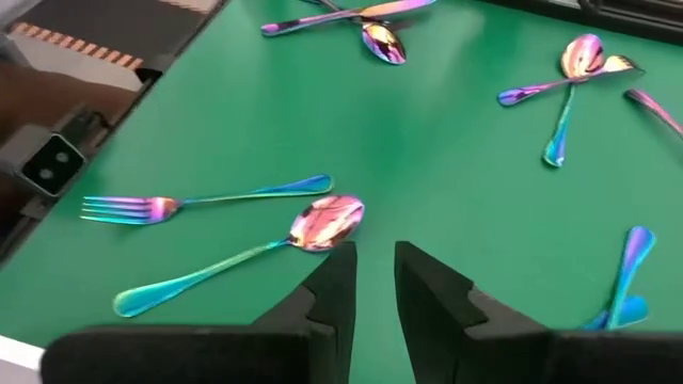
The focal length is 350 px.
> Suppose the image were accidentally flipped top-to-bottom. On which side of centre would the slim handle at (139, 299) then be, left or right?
left
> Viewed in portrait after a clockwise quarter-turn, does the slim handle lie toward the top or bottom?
top
